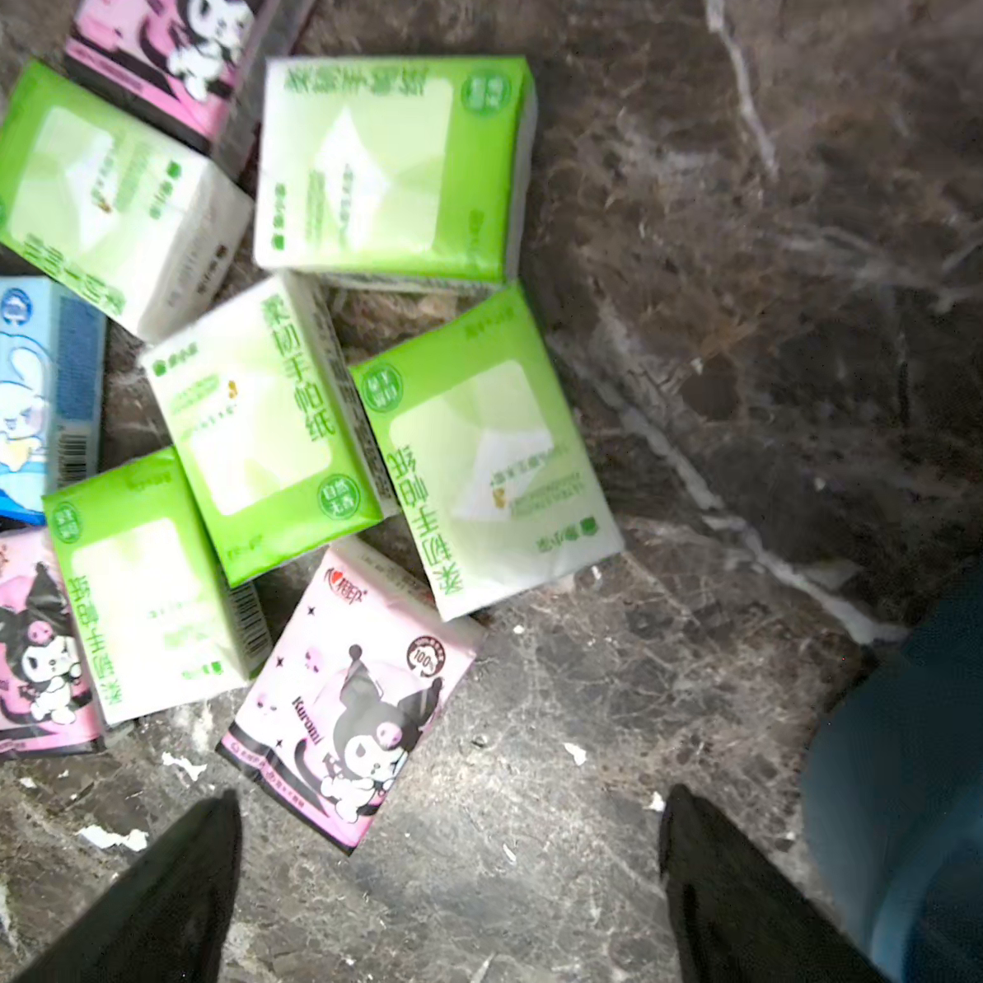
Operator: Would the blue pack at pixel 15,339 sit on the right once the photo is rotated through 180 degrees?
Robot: yes
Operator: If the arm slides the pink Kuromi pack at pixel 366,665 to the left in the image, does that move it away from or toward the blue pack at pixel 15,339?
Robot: toward
